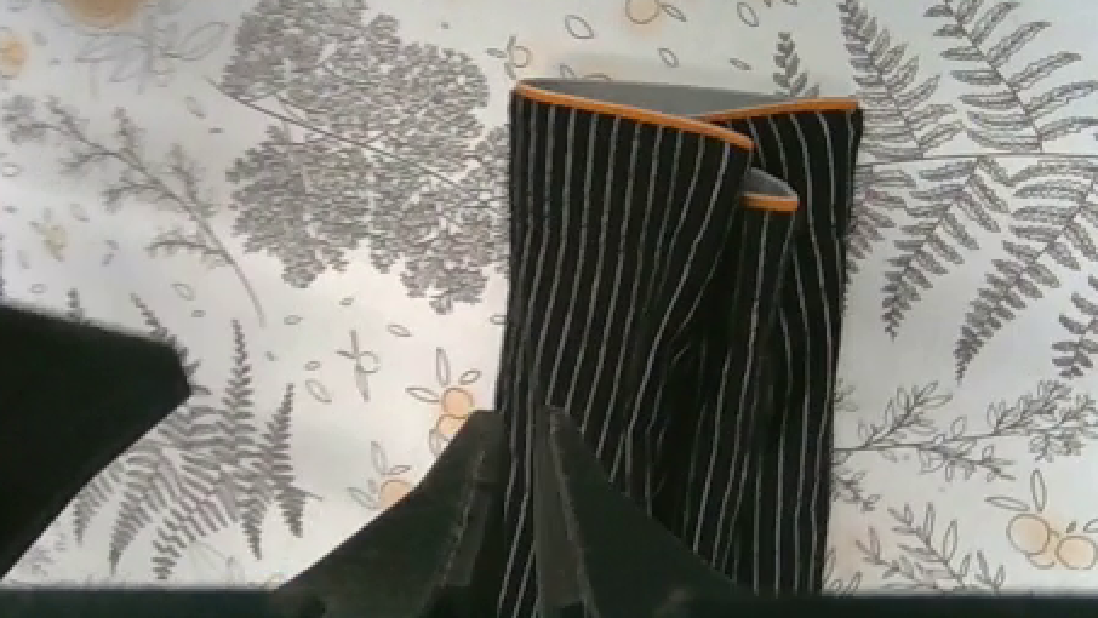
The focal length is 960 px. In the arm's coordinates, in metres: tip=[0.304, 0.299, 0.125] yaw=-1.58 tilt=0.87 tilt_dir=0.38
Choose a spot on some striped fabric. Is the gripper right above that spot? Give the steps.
Striped fabric: pixel (662, 275)
Going straight down, the gripper lands at: (650, 370)
Offset right in the image ≈ 0.003 m
Offset up in the image ≈ 0.021 m
Image right, in the arm's axes = (cos(yaw), sin(yaw)) = (cos(-1.58), sin(-1.58)) = (-0.009, -1.000)
Image up, in the arm's axes = (-sin(yaw), cos(yaw)) = (1.000, -0.009)
Move = offset right * image right + offset up * image up = 0.003 * (-0.009, -1.000) + 0.021 * (1.000, -0.009) = (0.021, -0.003) m
New position = tip + move = (0.304, 0.299) + (0.021, -0.003) = (0.325, 0.296) m
Distance to move = sqrt(0.021^2 + (-0.003)^2) = 0.021 m
Lined up (within 0.02 m)? 0.021 >= 0.02, so no
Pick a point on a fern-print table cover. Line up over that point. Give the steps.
Fern-print table cover: pixel (195, 93)
Going straight down, the gripper lands at: (650, 370)
Offset right in the image ≈ -0.160 m
Offset up in the image ≈ 0.074 m
Image right, in the arm's axes = (cos(yaw), sin(yaw)) = (cos(-1.58), sin(-1.58)) = (-0.009, -1.000)
Image up, in the arm's axes = (-sin(yaw), cos(yaw)) = (1.000, -0.009)
Move = offset right * image right + offset up * image up = -0.160 * (-0.009, -1.000) + 0.074 * (1.000, -0.009) = (0.075, 0.159) m
New position = tip + move = (0.304, 0.299) + (0.075, 0.159) = (0.379, 0.458) m
Distance to move = sqrt(0.075^2 + 0.159^2) = 0.176 m
Lined up to begin with (within 0.02 m)? 0.176 >= 0.02, so no
